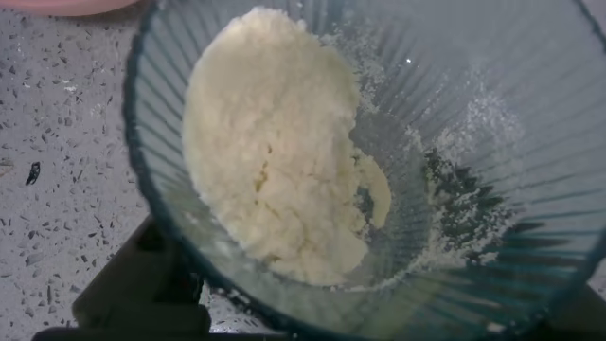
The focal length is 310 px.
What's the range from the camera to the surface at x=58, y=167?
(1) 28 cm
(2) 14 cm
2
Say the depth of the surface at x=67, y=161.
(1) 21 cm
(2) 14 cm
2
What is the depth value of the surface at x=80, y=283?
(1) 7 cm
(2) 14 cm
2
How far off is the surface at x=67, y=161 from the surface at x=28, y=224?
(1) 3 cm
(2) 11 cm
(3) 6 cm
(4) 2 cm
1
